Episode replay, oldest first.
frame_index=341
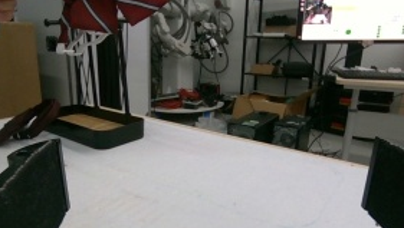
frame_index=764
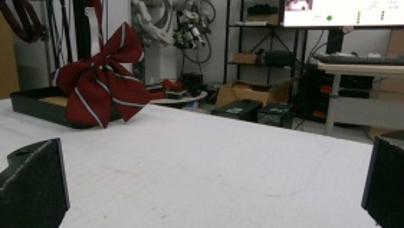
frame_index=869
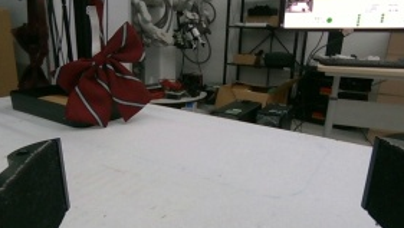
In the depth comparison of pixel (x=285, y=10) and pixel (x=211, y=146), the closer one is pixel (x=211, y=146).
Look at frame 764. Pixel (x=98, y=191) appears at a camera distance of 26 centimetres.
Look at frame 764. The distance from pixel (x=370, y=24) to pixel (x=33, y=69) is 212 centimetres.
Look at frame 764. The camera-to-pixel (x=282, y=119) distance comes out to 178 centimetres.
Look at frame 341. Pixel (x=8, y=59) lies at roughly 173 centimetres from the camera.
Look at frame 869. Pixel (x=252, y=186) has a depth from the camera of 28 centimetres.
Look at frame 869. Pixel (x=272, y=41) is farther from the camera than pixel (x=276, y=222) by 307 centimetres.
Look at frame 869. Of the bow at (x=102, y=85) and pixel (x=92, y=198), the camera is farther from the bow at (x=102, y=85).
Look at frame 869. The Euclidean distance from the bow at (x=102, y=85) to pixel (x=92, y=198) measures 22 centimetres.
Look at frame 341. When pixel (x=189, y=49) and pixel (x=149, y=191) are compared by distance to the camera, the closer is pixel (x=149, y=191).
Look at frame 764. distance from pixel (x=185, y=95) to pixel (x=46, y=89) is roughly 252 centimetres
